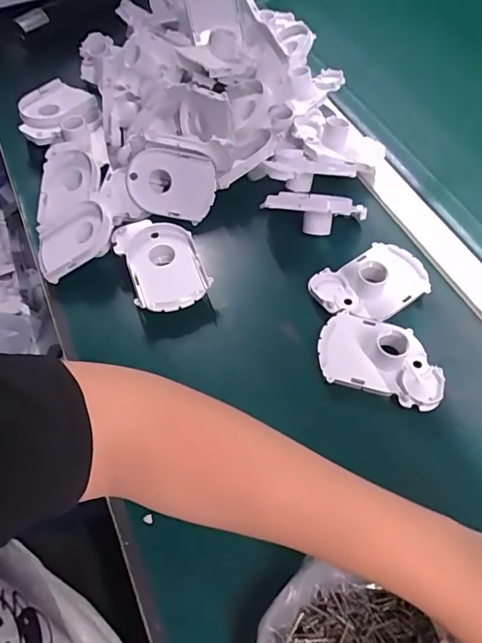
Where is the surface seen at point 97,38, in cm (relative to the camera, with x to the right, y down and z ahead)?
(-17.9, -35.3, 61.0)

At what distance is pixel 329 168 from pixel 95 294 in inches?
10.33

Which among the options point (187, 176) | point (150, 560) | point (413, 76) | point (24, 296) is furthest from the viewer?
point (413, 76)

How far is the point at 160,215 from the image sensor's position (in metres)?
0.487

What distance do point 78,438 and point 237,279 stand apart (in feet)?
0.850

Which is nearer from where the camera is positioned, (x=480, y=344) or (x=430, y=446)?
(x=430, y=446)

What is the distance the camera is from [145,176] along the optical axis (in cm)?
48.6

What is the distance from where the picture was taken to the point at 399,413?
383mm

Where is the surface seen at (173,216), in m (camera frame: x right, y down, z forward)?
(-0.068, -0.105, 0.492)

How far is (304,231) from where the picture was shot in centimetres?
47.5

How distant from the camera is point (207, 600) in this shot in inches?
12.85

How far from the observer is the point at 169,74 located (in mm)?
517

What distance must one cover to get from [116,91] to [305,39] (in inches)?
9.16

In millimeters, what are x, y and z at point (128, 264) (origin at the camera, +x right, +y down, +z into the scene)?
(-101, -51, 440)

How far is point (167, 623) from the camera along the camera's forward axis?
0.318 meters

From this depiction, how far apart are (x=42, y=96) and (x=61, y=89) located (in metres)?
0.024

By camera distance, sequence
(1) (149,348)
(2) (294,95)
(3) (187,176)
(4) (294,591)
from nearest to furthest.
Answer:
(4) (294,591) < (1) (149,348) < (3) (187,176) < (2) (294,95)

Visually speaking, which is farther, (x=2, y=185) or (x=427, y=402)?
(x=2, y=185)

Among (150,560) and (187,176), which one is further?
(187,176)

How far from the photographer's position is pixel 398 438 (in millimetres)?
369

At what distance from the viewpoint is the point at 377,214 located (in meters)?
0.505

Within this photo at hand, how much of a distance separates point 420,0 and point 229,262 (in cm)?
130.1

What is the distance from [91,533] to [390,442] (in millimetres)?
396
